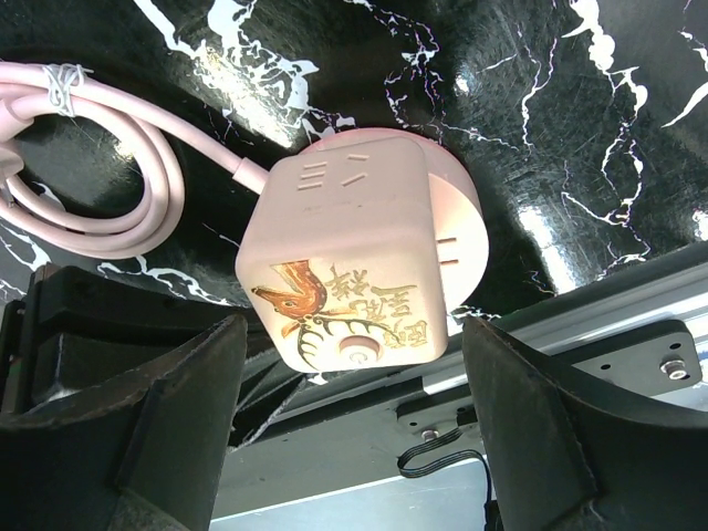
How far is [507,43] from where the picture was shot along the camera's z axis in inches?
6.19

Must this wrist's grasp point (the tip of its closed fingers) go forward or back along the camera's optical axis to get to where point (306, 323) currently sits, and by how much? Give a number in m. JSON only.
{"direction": "back", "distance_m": 0.023}

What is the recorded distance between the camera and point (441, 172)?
15.6 centimetres

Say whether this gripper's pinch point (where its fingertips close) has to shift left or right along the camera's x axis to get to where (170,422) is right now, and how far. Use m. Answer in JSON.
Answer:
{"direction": "left", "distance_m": 0.038}

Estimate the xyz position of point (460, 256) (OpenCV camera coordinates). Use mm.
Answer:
(41, -6, 175)

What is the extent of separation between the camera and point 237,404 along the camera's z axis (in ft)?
0.621

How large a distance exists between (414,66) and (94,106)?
0.121 meters

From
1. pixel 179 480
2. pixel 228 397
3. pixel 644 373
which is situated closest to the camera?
pixel 179 480

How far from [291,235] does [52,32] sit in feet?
0.428

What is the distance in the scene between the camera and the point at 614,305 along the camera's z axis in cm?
27.1

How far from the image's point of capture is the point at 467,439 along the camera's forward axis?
0.346 m

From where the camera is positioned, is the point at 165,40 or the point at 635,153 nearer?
the point at 165,40

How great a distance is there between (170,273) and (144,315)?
0.082 meters

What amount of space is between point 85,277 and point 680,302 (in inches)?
12.07

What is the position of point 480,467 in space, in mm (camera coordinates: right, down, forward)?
(114, 184, 402)

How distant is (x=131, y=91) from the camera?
6.79 inches

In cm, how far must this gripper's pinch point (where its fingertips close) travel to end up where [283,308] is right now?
3.3

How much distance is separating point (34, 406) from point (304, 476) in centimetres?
34.2

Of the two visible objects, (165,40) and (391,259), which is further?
(165,40)

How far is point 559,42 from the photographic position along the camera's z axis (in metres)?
0.157

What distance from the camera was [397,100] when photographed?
0.173 meters

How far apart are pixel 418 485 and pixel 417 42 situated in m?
0.411

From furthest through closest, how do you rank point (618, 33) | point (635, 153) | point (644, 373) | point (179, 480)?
point (644, 373), point (635, 153), point (618, 33), point (179, 480)

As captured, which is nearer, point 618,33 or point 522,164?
point 618,33

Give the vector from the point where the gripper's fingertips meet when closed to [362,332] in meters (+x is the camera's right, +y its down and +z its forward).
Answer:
(0.003, -0.001, -0.023)

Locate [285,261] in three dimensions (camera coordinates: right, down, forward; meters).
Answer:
(-0.019, -0.002, 0.113)

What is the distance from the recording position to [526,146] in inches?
7.29
